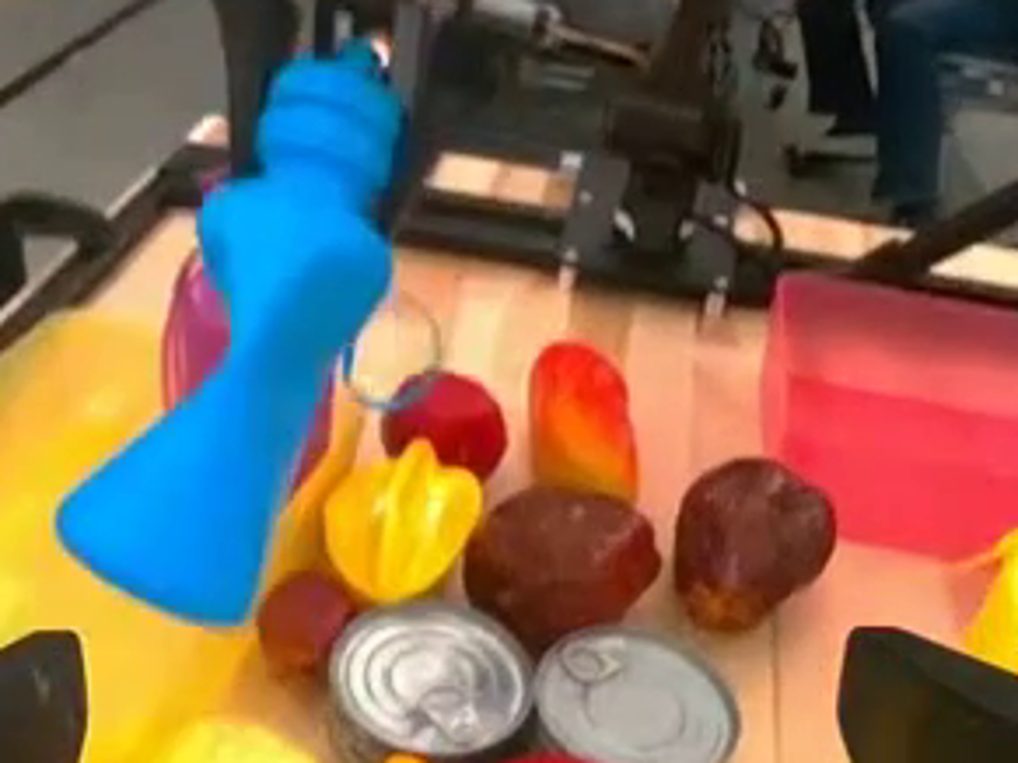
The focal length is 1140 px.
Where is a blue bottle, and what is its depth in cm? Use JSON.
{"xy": [232, 400], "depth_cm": 33.0}
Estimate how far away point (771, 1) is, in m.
1.794
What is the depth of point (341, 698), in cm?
46.5
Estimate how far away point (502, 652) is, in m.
0.488
